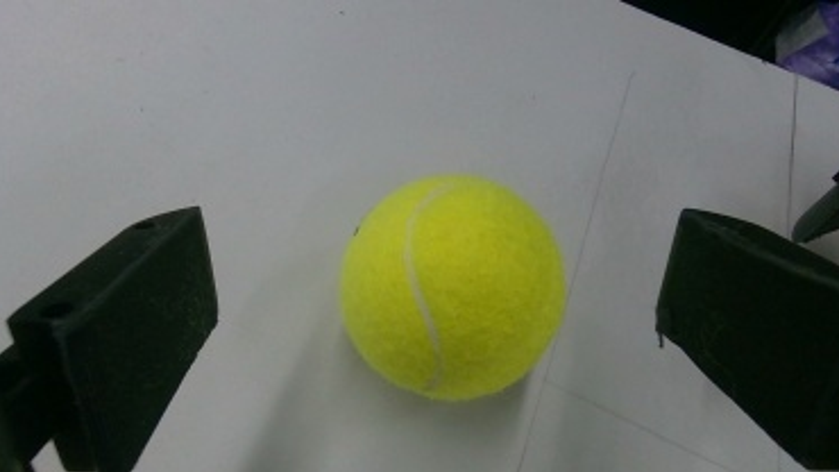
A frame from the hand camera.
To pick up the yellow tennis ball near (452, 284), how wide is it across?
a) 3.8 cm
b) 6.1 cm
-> b)
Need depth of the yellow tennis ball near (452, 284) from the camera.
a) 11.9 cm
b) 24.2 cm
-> a)
